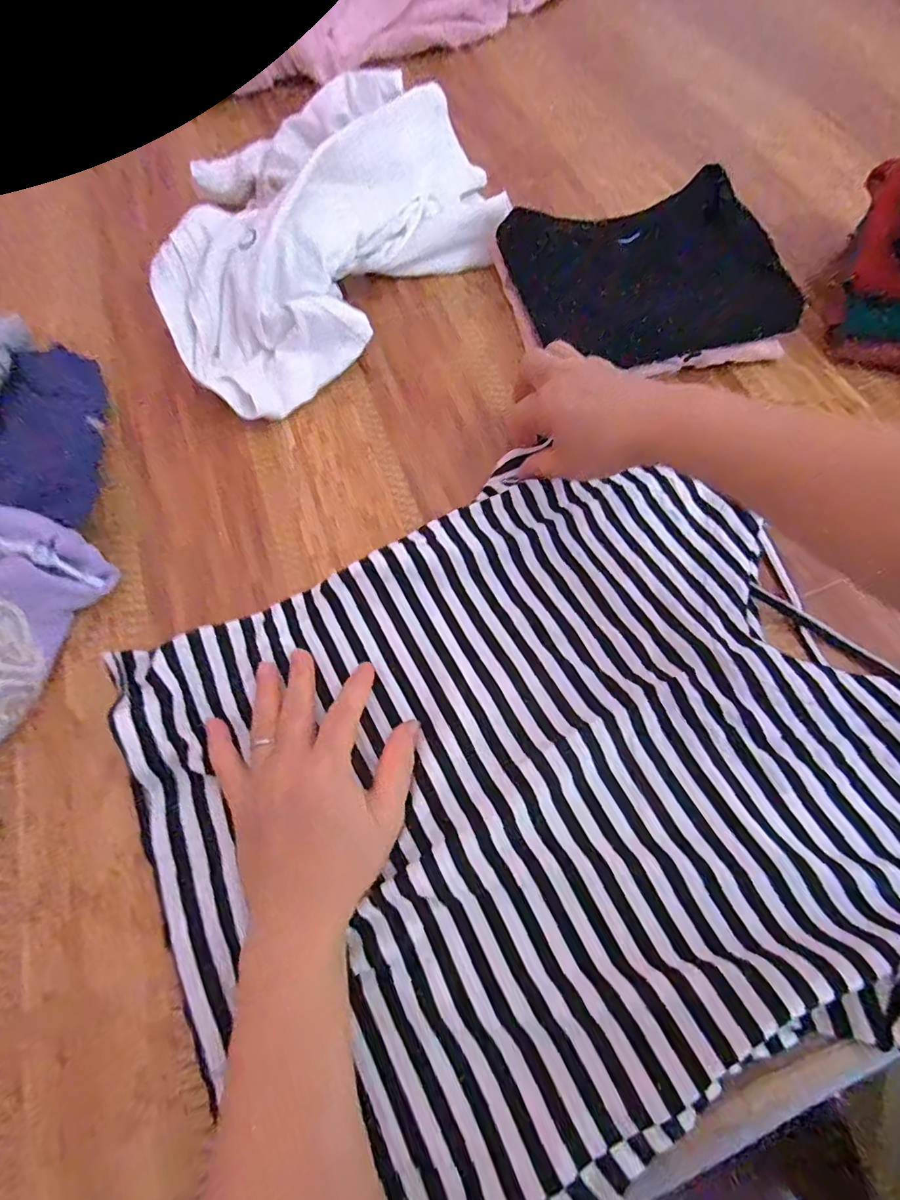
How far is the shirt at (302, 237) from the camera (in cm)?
47.7
